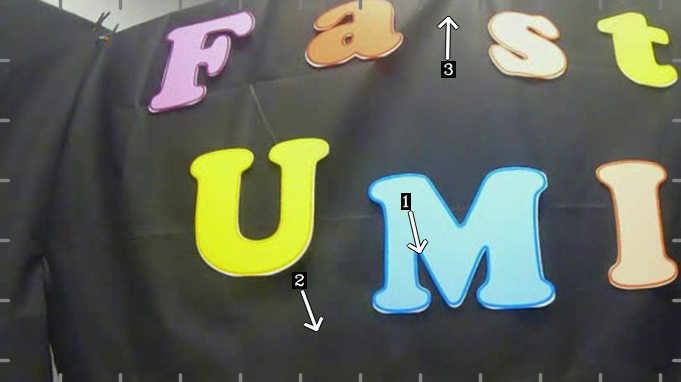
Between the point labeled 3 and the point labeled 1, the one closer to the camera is the point labeled 1.
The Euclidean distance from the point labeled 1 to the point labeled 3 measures 64 centimeters.
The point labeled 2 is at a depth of 77 centimeters.
